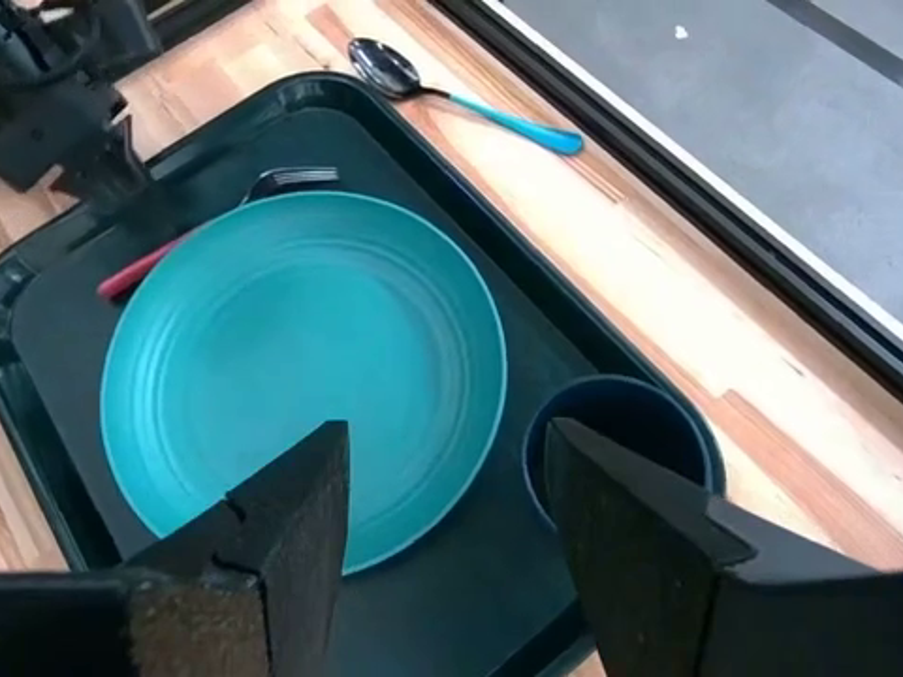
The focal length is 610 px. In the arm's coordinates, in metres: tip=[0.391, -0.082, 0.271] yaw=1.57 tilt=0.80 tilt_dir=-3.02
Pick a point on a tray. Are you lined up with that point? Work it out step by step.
Tray: at (463, 610)
Where the gripper would land if lowered vertically: (470, 566)
Error right in the picture ≈ -0.005 m
Error up in the picture ≈ -0.024 m
Picture right, in the arm's axes = (cos(yaw), sin(yaw)) = (cos(1.57), sin(1.57)) = (0.001, 1.000)
Picture up, in the arm's axes = (-sin(yaw), cos(yaw)) = (-1.000, 0.001)
Move = error right * picture right + error up * picture up = -0.005 * (0.001, 1.000) + (-0.024) * (-1.000, 0.001) = (0.024, -0.005) m
Goal = tip + move = (0.391, -0.082) + (0.024, -0.005) = (0.415, -0.087) m
Distance to move = sqrt(0.024^2 + (-0.005)^2) = 0.025 m
Lined up (within 0.02 m)? 0.025 >= 0.02, so no
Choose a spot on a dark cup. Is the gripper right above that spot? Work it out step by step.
Dark cup: at (617, 405)
Where the gripper would land if lowered vertically: (470, 566)
Error right in the picture ≈ 0.079 m
Error up in the picture ≈ 0.071 m
Picture right, in the arm's axes = (cos(yaw), sin(yaw)) = (cos(1.57), sin(1.57)) = (0.001, 1.000)
Picture up, in the arm's axes = (-sin(yaw), cos(yaw)) = (-1.000, 0.001)
Move = error right * picture right + error up * picture up = 0.079 * (0.001, 1.000) + 0.071 * (-1.000, 0.001) = (-0.071, 0.079) m
Goal = tip + move = (0.391, -0.082) + (-0.071, 0.079) = (0.320, -0.003) m
Distance to move = sqrt((-0.071)^2 + 0.079^2) = 0.106 m
Lined up (within 0.02 m)? 0.106 >= 0.02, so no
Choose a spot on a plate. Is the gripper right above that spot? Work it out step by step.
Plate: at (313, 313)
Where the gripper would land if lowered vertically: (470, 566)
Error right in the picture ≈ -0.101 m
Error up in the picture ≈ 0.164 m
Picture right, in the arm's axes = (cos(yaw), sin(yaw)) = (cos(1.57), sin(1.57)) = (0.001, 1.000)
Picture up, in the arm's axes = (-sin(yaw), cos(yaw)) = (-1.000, 0.001)
Move = error right * picture right + error up * picture up = -0.101 * (0.001, 1.000) + 0.164 * (-1.000, 0.001) = (-0.164, -0.101) m
Goal = tip + move = (0.391, -0.082) + (-0.164, -0.101) = (0.227, -0.183) m
Distance to move = sqrt((-0.164)^2 + (-0.101)^2) = 0.193 m
Lined up (within 0.02 m)? 0.193 >= 0.02, so no
